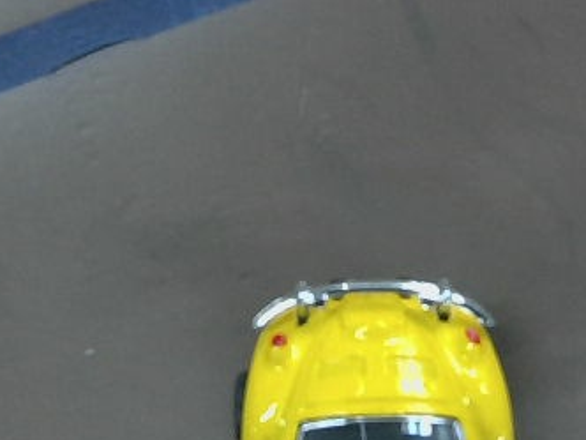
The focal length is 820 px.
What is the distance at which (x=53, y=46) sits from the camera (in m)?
0.163

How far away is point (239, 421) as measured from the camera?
161 millimetres

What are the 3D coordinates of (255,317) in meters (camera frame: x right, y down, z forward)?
(-0.008, 0.020, 0.164)

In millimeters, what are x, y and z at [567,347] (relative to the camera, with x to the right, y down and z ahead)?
(55, 25, 160)

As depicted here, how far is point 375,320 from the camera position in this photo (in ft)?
0.470

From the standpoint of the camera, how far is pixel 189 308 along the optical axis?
0.165 meters

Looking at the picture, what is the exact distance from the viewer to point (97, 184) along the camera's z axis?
16.4 centimetres

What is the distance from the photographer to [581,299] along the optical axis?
15.9 cm

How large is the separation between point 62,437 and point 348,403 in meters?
0.068

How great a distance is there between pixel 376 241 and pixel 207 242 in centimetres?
3.4

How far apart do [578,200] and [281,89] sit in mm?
62

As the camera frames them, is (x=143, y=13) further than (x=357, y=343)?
Yes

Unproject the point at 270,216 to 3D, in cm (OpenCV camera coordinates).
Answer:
(-0.4, -0.1, 16.2)

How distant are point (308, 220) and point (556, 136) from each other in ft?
0.167

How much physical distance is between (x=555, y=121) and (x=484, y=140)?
0.014m

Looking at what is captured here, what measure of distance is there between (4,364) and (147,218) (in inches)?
1.68

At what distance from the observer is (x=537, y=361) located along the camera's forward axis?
161 mm

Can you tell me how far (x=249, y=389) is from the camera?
0.145 meters

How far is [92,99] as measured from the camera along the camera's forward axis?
163 mm

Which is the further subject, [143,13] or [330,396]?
[143,13]

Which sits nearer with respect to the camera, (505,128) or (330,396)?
(330,396)
